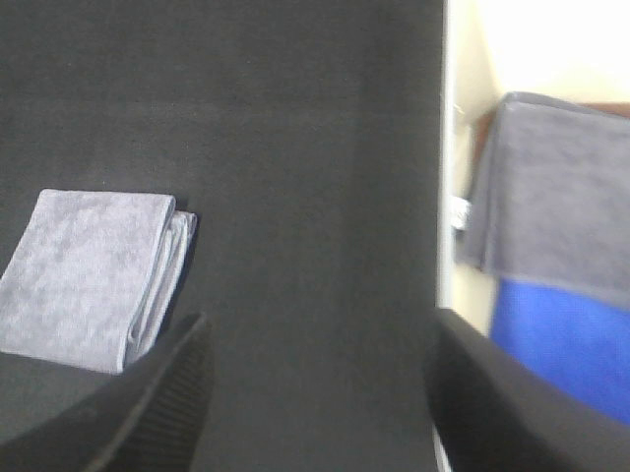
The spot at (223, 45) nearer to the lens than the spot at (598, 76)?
no
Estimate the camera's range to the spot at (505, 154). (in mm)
458
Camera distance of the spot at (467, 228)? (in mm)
440
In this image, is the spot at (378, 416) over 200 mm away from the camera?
yes
